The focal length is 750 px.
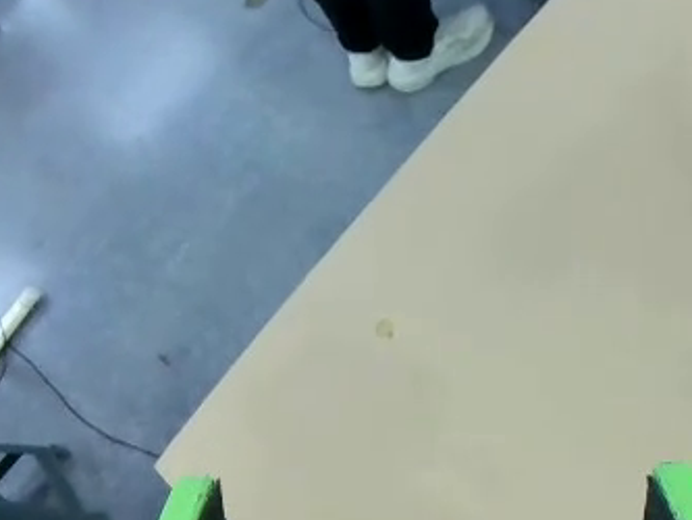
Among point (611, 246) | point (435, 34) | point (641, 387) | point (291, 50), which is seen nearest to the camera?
point (641, 387)

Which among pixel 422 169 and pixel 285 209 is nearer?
pixel 422 169

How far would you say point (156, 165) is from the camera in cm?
210.0

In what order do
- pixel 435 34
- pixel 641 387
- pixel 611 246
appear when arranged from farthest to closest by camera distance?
pixel 435 34 > pixel 611 246 > pixel 641 387

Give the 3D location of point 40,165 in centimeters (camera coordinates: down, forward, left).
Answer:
(-30.5, 229.5, 98.9)

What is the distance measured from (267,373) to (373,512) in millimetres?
175

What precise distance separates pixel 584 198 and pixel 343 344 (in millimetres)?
268

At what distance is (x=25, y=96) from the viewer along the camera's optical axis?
2.462m

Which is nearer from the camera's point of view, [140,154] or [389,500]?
[389,500]

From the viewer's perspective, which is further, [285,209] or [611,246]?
[285,209]

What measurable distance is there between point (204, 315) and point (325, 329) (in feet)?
3.855

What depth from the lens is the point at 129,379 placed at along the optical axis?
1.871 meters

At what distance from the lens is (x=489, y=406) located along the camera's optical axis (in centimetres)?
64.9

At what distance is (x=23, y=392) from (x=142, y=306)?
0.459 m

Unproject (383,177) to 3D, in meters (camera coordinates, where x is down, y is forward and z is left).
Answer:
(-0.199, 1.828, -0.089)

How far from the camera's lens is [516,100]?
29.59 inches

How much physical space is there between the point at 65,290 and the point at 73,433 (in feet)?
1.366

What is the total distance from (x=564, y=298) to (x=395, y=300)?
159 millimetres

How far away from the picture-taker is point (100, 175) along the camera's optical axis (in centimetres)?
217.0

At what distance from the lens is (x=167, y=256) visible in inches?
77.34

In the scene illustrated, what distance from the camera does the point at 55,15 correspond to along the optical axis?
8.499ft

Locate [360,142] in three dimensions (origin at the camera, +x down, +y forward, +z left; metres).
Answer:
(-0.295, 1.887, -0.034)

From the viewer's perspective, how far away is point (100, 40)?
2418 millimetres
